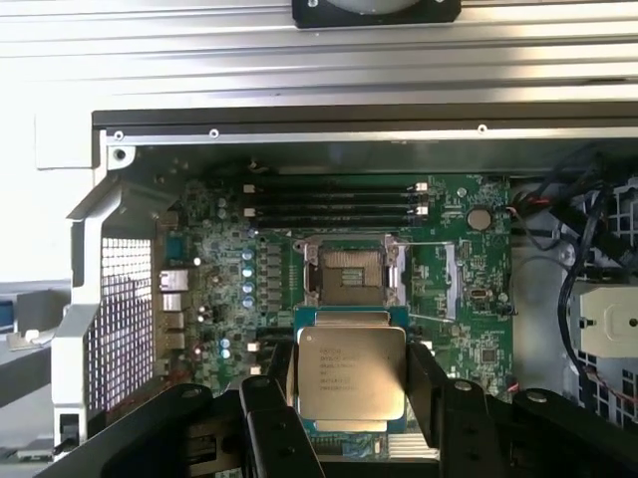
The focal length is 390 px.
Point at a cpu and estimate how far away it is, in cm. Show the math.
Location: (351, 370)
Endpoints: (351, 309), (351, 431)
Span in the image = 431 - 309 = 122 px
True span: about 4.3 cm
Depth = focal length * true span / span in the image = 390 * 4.3 / 122 = 13.7 cm
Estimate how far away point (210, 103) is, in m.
0.374
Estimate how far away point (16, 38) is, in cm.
38.3
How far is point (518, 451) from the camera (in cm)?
9.3
